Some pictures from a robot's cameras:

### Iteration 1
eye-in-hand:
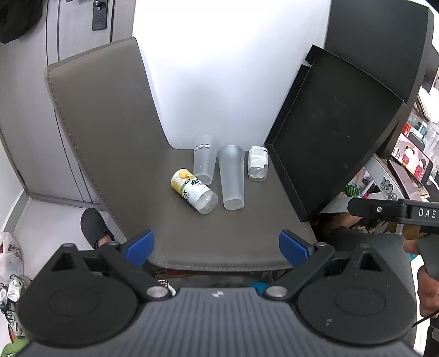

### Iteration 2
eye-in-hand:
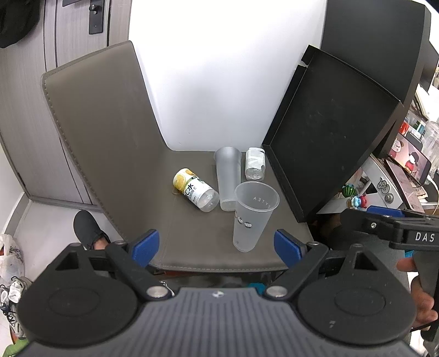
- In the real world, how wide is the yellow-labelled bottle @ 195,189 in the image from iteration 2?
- 5.9 cm
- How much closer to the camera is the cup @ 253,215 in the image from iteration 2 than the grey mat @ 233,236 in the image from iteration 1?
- 12.2 cm
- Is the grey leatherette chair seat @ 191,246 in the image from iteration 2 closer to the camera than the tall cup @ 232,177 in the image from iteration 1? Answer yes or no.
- yes
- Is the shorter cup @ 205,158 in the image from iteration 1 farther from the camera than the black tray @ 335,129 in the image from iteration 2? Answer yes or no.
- yes
